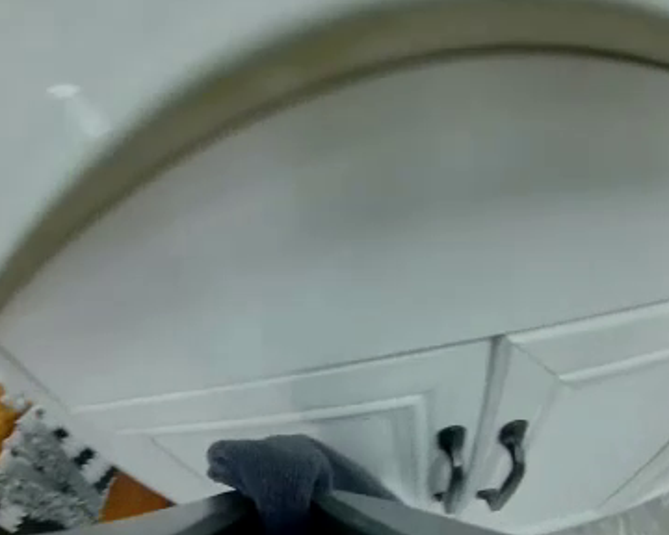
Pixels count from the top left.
- Tell me the distance between the camera and the dark handles near x=515, y=448.
- The dark handles near x=515, y=448 sit about 13.3cm away.
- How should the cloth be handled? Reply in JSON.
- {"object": "dark grey cloth", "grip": "firm pinch on a bunched part", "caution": "keep it from snagging on the cabinet handles"}
- How do the point at x=539, y=469 and the point at x=476, y=327 compare, which is closer to the camera?
- The point at x=476, y=327 sits closer.
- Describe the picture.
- A gripper holds a dark grey cloth near a white cabinet with two dark handles, below a curved white edge, with a patterned rug at the lower left.
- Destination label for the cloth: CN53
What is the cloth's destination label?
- It is CN53.
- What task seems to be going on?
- A gripper seems to be holding a dark grey cloth in front of a white cabinet, perhaps to wipe it.
